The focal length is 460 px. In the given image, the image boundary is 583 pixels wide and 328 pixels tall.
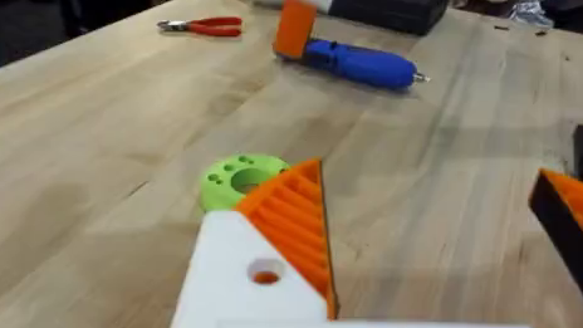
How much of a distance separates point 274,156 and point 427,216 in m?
0.168

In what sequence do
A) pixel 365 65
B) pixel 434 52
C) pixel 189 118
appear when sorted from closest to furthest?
pixel 189 118 → pixel 365 65 → pixel 434 52

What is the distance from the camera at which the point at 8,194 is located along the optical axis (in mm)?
423

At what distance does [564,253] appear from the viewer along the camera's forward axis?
165 mm

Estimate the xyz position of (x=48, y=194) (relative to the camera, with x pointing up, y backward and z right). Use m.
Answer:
(-0.027, -0.425, -0.216)

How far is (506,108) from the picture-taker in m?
0.582

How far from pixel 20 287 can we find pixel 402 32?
0.671 m

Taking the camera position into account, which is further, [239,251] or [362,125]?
[362,125]

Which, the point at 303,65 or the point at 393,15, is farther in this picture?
the point at 393,15

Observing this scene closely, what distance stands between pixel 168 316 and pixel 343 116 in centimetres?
31.6

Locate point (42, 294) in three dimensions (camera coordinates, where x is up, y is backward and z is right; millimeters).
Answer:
(-93, -339, -177)

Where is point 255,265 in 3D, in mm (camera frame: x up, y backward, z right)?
(-30, -134, -10)

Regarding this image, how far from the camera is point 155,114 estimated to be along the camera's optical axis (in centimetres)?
54.0

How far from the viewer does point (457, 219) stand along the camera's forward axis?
412 millimetres

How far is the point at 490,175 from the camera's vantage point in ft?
1.530

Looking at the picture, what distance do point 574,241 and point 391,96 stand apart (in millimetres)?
453

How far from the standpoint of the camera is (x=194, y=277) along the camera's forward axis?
12.9cm

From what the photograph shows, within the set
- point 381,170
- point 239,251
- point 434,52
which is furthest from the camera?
point 434,52

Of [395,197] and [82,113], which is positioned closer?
[395,197]

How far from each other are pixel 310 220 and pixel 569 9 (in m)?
1.474

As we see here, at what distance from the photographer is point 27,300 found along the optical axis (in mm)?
334

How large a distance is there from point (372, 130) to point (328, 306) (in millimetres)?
419

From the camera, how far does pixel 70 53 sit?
26.20 inches
